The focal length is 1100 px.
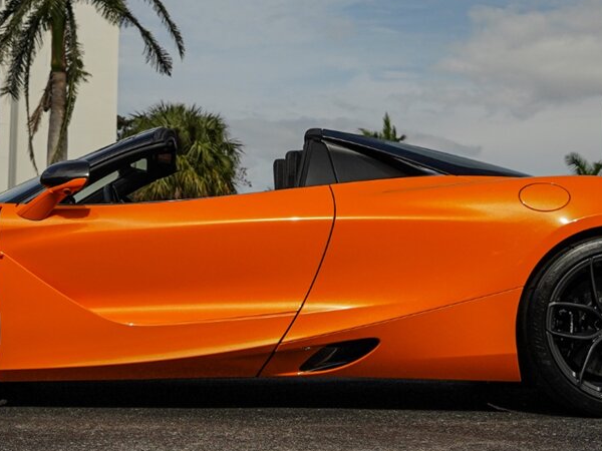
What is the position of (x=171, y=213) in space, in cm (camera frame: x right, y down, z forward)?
(-52, -5, 440)

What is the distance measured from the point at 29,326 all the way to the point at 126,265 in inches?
17.7

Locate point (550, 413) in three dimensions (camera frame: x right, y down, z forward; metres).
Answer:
(0.99, 0.74, 4.47)

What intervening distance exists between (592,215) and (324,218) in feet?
3.48

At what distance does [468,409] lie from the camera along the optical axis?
4.60 m

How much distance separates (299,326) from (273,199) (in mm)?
521

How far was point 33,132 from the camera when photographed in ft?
81.8

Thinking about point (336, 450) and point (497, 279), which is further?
point (497, 279)

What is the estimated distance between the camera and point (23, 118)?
120ft

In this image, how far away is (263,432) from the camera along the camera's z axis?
3894 mm

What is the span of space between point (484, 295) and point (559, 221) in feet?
1.38

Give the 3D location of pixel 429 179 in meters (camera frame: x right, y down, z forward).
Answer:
(0.53, -0.19, 4.56)

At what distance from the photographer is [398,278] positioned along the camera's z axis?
172 inches

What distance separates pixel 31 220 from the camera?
440 cm

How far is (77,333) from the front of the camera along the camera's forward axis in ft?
14.1

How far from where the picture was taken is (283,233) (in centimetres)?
435

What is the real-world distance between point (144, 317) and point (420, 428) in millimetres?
1136

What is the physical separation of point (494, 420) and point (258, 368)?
0.92 meters

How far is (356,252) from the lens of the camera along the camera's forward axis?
436 cm

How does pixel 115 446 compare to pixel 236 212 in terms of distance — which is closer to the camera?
pixel 115 446
